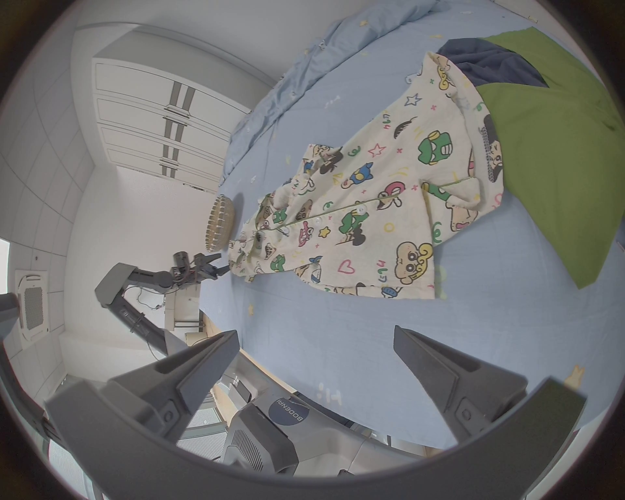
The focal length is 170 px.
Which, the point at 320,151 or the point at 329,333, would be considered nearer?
the point at 329,333

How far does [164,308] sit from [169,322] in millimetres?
260

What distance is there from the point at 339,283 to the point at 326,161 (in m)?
0.193

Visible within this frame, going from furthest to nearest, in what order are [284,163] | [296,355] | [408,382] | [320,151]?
[284,163]
[320,151]
[296,355]
[408,382]

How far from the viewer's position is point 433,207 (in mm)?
150

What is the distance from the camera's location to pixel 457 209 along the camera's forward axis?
12.3 cm

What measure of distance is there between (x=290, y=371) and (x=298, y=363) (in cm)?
3.3

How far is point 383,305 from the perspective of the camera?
196 millimetres

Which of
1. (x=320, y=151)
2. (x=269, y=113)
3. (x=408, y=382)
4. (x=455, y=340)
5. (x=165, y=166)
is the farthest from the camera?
(x=165, y=166)

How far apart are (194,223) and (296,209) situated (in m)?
2.846

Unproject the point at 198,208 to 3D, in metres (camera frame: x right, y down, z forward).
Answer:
(-1.826, -0.674, 2.360)

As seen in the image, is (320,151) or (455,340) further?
(320,151)

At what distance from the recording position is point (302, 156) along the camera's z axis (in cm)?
39.5

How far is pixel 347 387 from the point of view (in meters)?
0.201

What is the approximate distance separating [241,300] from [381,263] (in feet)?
1.507

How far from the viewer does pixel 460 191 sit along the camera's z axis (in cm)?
13.6

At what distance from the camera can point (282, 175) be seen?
453 millimetres

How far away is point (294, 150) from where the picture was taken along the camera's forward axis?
43.3cm

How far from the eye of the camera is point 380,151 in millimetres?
227

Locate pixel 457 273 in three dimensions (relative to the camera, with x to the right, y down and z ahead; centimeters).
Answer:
(15.3, 2.4, 14.2)

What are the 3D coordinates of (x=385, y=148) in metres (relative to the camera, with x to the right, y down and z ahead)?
(0.111, -0.152, 0.217)

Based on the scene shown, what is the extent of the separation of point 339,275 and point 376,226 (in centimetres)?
8.2

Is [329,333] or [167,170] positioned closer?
[329,333]
